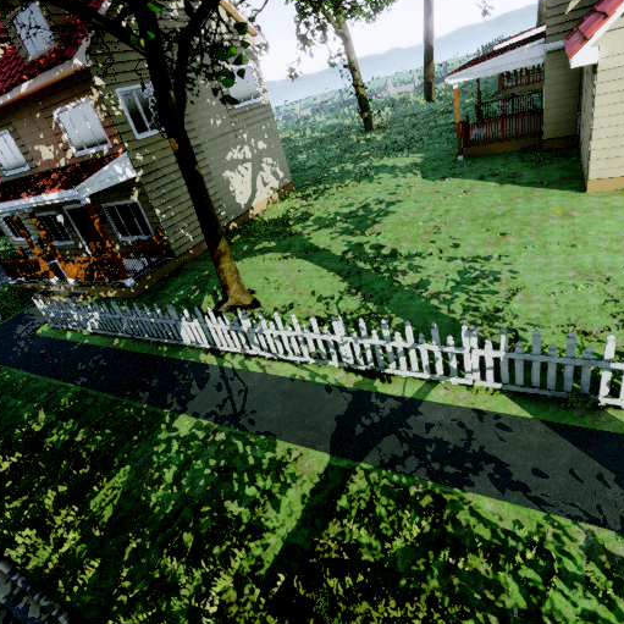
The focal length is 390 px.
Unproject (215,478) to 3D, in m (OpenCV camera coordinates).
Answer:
(-1.37, 2.36, 5.71)

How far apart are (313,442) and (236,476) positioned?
1.17 metres

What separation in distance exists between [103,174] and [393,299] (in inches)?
347

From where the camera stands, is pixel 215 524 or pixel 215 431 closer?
pixel 215 524

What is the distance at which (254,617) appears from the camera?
164 inches

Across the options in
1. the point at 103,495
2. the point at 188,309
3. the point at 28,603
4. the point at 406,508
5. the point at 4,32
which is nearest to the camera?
the point at 406,508

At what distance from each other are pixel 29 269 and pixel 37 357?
602 centimetres

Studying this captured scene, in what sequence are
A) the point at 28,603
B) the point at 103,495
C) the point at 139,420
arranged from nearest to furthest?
the point at 28,603 < the point at 103,495 < the point at 139,420

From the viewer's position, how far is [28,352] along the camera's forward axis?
10.9 meters

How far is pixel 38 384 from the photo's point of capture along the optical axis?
9294 mm

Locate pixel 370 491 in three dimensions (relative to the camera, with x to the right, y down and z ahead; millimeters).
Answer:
(725, 2192, 4904)

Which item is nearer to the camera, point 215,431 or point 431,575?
point 431,575

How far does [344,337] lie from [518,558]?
353 cm

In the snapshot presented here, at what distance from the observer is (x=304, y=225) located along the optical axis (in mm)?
13753

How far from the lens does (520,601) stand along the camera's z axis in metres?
3.66

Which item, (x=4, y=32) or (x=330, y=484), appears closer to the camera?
(x=330, y=484)

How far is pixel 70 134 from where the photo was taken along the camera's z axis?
12.2 meters

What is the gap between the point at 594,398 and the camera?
498 cm

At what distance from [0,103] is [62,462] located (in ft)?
38.7

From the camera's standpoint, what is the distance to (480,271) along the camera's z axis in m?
8.17

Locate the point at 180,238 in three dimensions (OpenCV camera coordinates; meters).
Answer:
(-4.48, -2.52, 13.24)

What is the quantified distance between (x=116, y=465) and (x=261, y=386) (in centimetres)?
259

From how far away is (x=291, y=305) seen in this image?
9093mm
